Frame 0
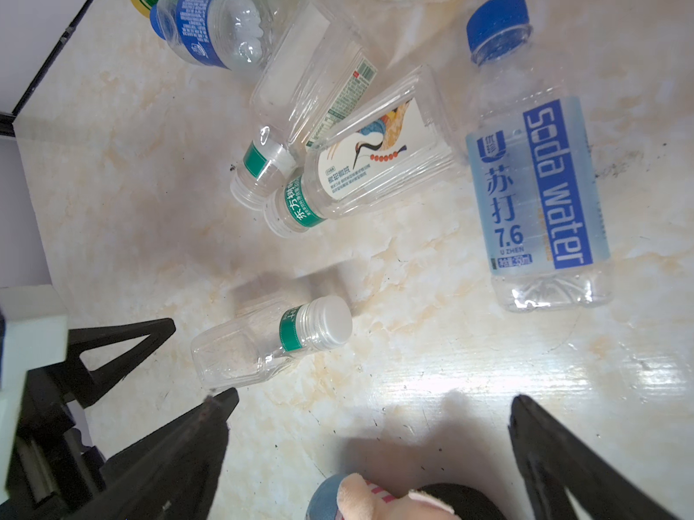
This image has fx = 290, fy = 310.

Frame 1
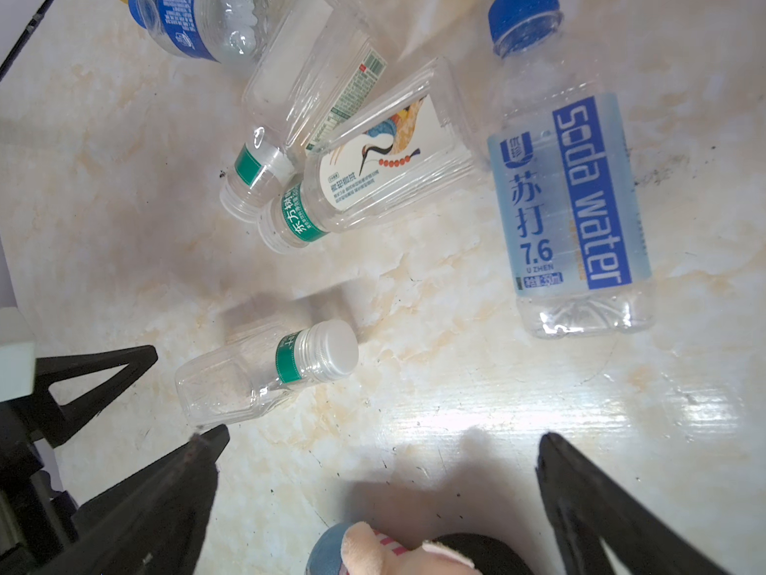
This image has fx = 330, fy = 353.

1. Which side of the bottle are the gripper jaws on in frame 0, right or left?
left
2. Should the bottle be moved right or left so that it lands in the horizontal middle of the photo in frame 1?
left
